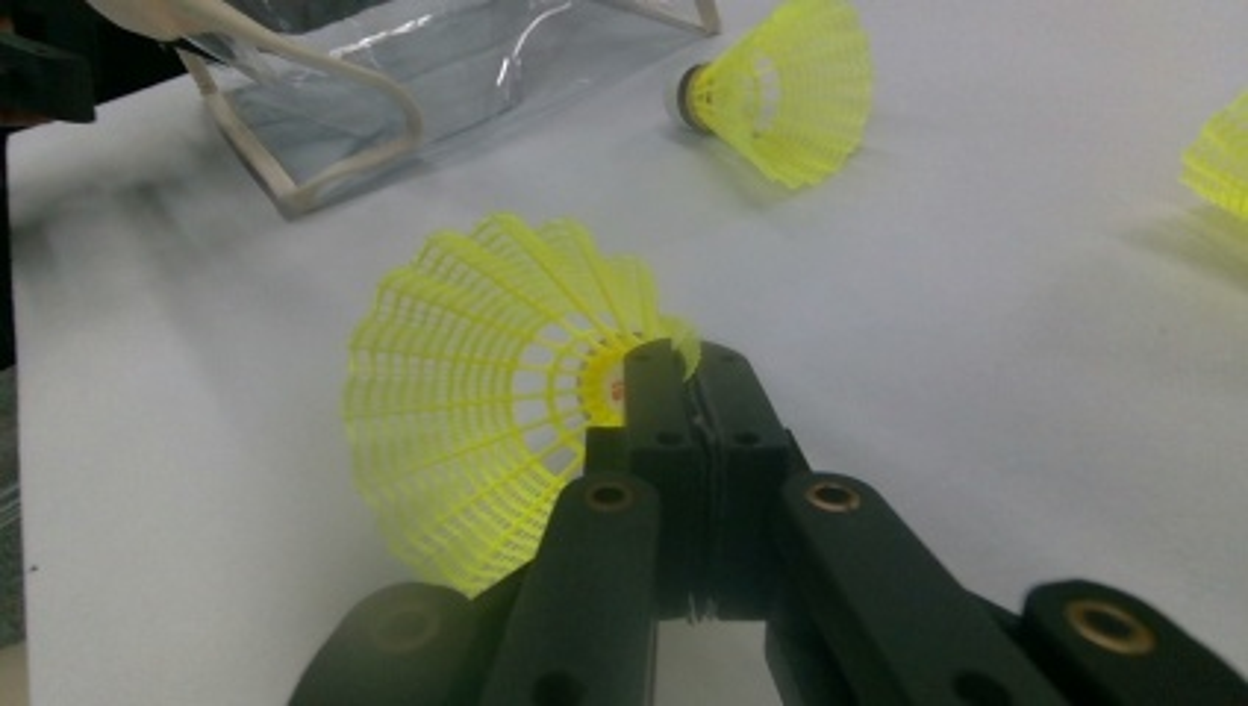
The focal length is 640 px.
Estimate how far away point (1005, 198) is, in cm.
21.2
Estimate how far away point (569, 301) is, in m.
0.162
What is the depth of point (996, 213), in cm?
20.8
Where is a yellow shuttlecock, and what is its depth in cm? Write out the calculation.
Pixel: (504, 325)
Endpoints: (377, 510), (598, 254)
Apparent span = sqrt((598 - 377)^2 + (510 - 254)^2) = 338 px
Physical span: about 7.6 cm
Distance = focal length * physical span / apparent span = 640 * 7.6 / 338 = 14.4 cm
